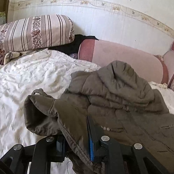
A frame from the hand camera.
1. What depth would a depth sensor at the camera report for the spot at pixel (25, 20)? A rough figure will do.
roughly 66 centimeters
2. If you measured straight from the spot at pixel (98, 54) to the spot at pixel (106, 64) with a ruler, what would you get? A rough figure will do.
roughly 10 centimeters
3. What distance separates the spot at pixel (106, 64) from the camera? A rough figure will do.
roughly 76 centimeters
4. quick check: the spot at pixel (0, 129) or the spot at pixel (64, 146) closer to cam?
the spot at pixel (64, 146)
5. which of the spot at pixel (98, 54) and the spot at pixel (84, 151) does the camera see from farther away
the spot at pixel (98, 54)
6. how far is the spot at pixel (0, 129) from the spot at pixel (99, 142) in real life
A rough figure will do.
roughly 30 centimeters
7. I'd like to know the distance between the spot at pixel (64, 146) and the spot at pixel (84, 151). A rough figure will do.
roughly 2 centimeters
